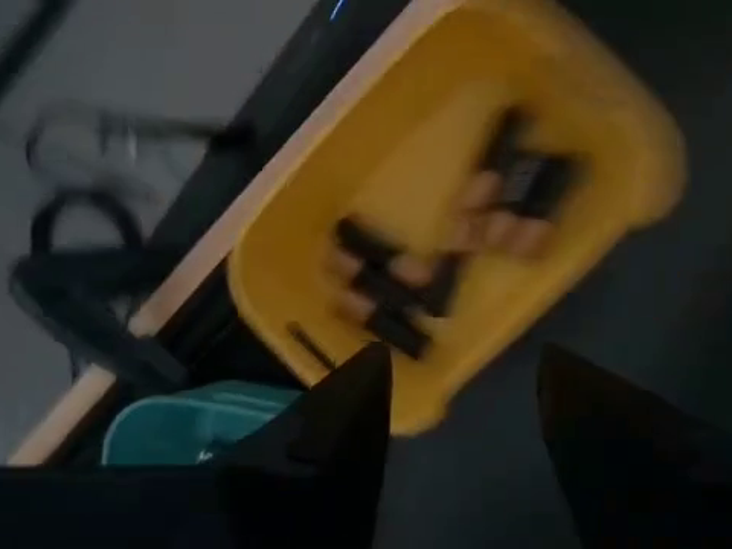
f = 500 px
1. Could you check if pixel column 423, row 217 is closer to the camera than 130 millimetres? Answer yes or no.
No.
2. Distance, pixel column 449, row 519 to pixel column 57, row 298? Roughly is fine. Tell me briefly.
They're about 217 millimetres apart.
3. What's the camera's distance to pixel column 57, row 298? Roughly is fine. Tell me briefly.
Somewhere near 245 millimetres.
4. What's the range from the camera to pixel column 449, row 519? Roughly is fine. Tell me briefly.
About 243 millimetres.
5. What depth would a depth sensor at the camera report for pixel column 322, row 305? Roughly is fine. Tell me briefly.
Depth: 228 millimetres.
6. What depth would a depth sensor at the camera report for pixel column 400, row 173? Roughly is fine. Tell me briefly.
229 millimetres or so.
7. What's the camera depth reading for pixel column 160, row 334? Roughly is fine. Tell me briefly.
Approximately 253 millimetres.
